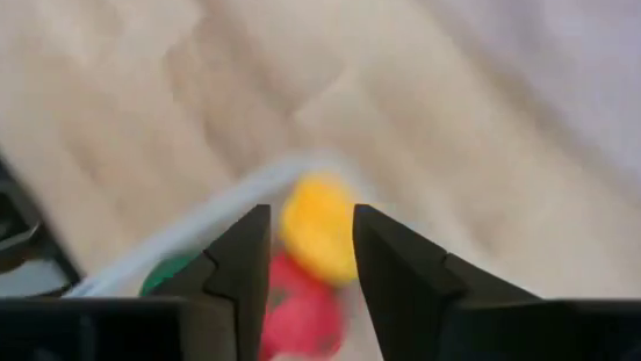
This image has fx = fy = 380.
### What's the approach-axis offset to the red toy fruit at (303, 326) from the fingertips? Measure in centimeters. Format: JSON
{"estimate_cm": 5.2}

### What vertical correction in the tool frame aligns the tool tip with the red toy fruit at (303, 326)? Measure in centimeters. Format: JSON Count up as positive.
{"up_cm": -9.3}

